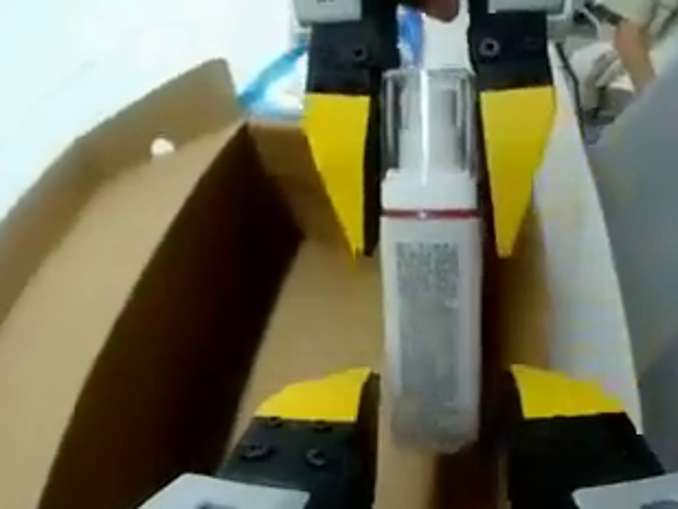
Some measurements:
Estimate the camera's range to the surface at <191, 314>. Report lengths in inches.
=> 8.2 inches
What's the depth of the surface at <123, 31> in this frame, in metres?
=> 0.529 metres
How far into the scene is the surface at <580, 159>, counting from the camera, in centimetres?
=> 36.6 centimetres
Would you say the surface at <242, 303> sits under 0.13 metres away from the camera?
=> no
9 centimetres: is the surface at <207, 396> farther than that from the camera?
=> yes
